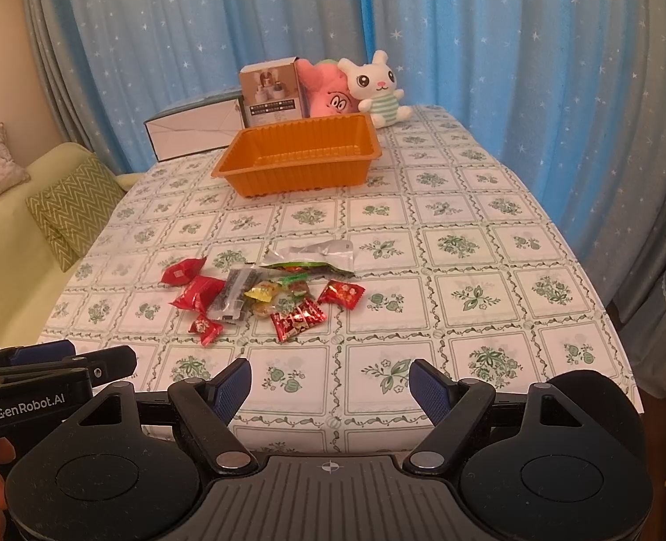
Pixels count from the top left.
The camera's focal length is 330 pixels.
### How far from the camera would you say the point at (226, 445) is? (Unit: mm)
59 millimeters

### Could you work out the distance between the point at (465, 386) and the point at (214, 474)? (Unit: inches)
2.9 inches

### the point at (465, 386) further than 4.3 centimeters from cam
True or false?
True

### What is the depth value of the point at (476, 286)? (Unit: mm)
352 millimeters

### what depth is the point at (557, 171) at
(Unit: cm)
88.6 centimeters

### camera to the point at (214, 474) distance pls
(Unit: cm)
5.2 centimeters

